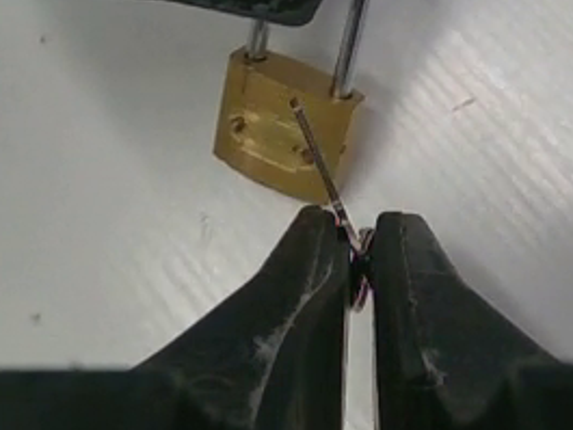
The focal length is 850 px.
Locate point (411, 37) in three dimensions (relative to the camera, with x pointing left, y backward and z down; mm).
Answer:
(-29, -189, -40)

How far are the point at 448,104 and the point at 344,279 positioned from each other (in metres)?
0.082

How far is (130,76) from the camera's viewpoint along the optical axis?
0.210m

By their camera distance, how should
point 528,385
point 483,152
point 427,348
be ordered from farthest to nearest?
point 483,152 → point 427,348 → point 528,385

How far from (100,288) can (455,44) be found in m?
0.101

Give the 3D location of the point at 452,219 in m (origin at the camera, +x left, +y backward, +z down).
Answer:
(-0.036, -0.184, 0.001)

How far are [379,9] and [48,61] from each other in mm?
86

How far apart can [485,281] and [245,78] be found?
0.221 ft

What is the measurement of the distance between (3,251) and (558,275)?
134mm

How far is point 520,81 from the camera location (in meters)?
0.180

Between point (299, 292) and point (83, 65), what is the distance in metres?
0.133

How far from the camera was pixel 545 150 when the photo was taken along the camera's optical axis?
17.8cm

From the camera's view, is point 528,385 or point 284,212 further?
point 284,212

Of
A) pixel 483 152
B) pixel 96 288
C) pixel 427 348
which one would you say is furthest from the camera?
pixel 96 288

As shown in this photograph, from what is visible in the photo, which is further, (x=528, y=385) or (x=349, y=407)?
(x=349, y=407)

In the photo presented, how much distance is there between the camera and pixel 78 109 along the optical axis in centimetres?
21.4

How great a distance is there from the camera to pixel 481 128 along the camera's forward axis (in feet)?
0.599

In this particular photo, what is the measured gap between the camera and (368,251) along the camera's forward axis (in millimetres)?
126

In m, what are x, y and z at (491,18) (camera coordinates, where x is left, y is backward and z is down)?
(-0.046, -0.183, -0.044)

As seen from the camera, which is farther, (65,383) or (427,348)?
(427,348)

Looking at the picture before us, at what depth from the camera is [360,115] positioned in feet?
0.628

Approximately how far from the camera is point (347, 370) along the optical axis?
0.326ft

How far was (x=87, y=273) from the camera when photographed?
0.693 feet
